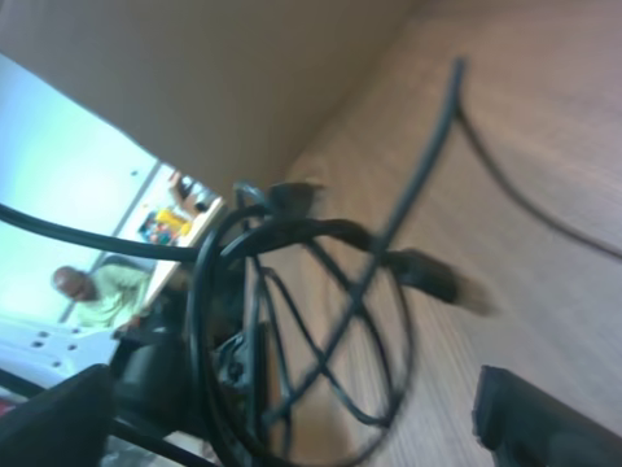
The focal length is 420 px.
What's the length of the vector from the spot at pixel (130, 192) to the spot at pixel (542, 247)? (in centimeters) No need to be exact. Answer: Straight line: 251 cm.
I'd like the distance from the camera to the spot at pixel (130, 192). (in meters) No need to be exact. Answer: 2.46 m from the camera.
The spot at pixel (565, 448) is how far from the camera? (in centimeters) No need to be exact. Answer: Roughly 7 cm from the viewpoint.
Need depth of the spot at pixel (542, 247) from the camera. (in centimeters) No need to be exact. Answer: Depth: 28 cm.
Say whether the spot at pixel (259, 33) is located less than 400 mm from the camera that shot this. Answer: nope
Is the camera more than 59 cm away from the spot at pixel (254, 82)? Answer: yep
